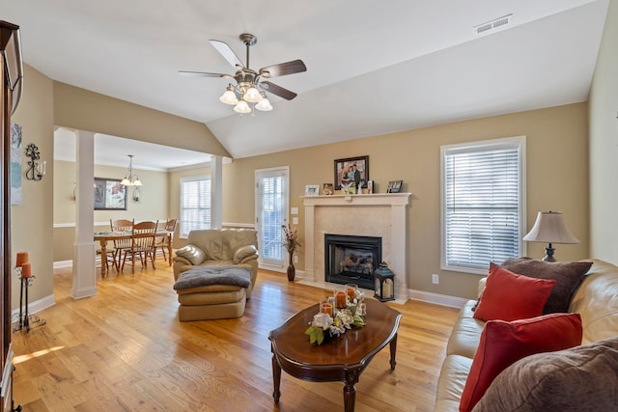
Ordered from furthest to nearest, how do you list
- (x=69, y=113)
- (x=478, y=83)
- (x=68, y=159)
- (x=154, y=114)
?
(x=68, y=159) → (x=154, y=114) → (x=69, y=113) → (x=478, y=83)

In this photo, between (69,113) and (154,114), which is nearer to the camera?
(69,113)

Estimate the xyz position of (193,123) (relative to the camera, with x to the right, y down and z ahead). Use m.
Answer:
(-2.21, -1.59, 5.31)

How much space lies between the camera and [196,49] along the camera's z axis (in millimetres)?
2828

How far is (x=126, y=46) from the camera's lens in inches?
111

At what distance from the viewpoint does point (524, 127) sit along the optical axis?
10.6 feet

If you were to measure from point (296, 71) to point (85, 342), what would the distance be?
3179 millimetres

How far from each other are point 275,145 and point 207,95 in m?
1.64

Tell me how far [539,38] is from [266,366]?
3.65 meters

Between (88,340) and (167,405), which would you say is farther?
(88,340)

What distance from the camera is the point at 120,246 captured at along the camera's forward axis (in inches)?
222

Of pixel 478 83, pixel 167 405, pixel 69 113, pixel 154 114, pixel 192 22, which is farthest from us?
pixel 154 114

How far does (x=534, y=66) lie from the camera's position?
270cm

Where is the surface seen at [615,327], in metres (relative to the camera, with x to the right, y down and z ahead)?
(1.24, 0.49, 1.12)

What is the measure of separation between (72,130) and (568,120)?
20.4 feet

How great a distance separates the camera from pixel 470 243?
141 inches

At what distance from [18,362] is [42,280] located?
163 cm

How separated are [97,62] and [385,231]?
4.19 meters

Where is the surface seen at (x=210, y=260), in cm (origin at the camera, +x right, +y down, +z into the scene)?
(-151, 83, 424)

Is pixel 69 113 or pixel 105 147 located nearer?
pixel 69 113

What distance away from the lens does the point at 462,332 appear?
6.04ft

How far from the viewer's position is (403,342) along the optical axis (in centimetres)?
266

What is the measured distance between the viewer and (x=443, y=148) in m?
3.71
